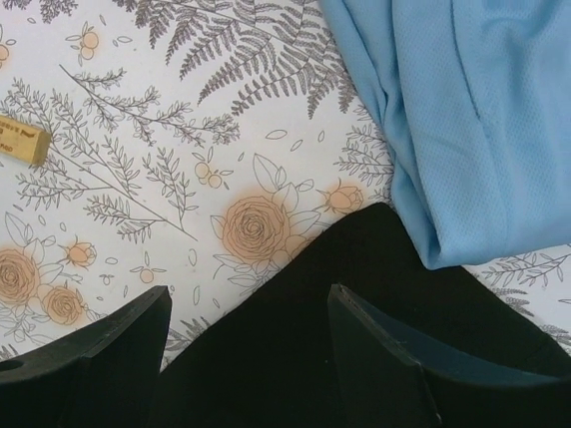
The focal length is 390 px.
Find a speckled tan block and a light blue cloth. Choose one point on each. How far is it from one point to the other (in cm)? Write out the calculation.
Speckled tan block: at (24, 142), depth ≈ 23.9 cm
Light blue cloth: at (463, 80), depth ≈ 18.4 cm
Difference across the image ≈ 24.1 cm
Depth difference = 23.9 - 18.4 = 5.5 cm
Total distance = sqrt(difference across the image^2 + depth difference^2) = sqrt(24.1^2 + 5.5^2) = 24.7 cm
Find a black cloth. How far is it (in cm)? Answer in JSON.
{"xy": [248, 406], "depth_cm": 24.0}
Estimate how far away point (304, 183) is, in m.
0.232
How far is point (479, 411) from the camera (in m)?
0.051
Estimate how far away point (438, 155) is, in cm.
18.8
